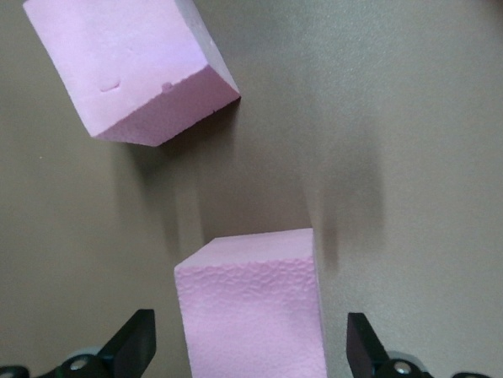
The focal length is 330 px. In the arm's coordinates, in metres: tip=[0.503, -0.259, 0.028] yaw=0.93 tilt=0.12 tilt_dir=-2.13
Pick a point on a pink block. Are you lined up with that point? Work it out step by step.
Pink block: at (252, 321)
Going straight down, the gripper lands at: (251, 329)
Gap right in the image ≈ 0.005 m
Gap up in the image ≈ 0.018 m
Image right, in the arm's axes = (cos(yaw), sin(yaw)) = (cos(0.93), sin(0.93)) = (0.598, 0.802)
Image up, in the arm's axes = (-sin(yaw), cos(yaw)) = (-0.802, 0.598)
Move = gap right × image right + gap up × image up = 0.005 × (0.598, 0.802) + 0.018 × (-0.802, 0.598) = (-0.011, 0.015) m
Goal = tip + move = (0.503, -0.259) + (-0.011, 0.015) = (0.492, -0.244) m
Length of the move = √((-0.011)² + 0.015²) = 0.019 m
Lined up (within 0.02 m)? 0.019 < 0.02, so yes
